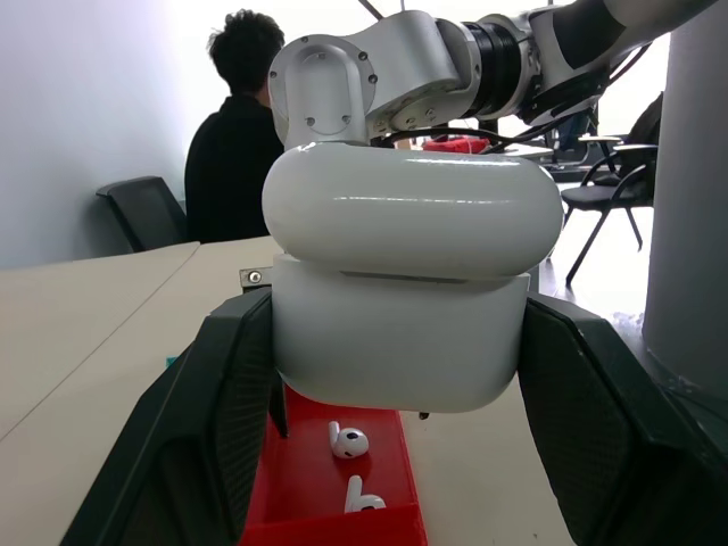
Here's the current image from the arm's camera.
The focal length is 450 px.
Depth of the spot at x=213, y=319 from the viewer?
[1] 81mm [2] 37mm
[1]
Estimate the camera's range to the spot at x=380, y=362.
[1] 86mm [2] 54mm
[1]
does the camera sit more than 170mm from the spot at x=497, y=373
[1] Yes [2] No
[2]
What's the depth of the spot at x=530, y=94 in this frame?
[1] 310mm [2] 471mm
[1]
How far is the spot at x=497, y=373 away from the spot at x=537, y=364?
8mm
Work out how much farther the spot at x=453, y=42 lies from the camera than the spot at x=428, y=338 does.
[1] 85mm [2] 125mm [3] 183mm
[3]
What is the distance between the camera and the spot at x=537, y=364?
[1] 860mm [2] 184mm [3] 398mm [4] 85mm
[4]
Please compute the straight-line distance between the spot at x=453, y=42 and the spot at x=428, y=338.
[1] 402mm [2] 242mm
[2]
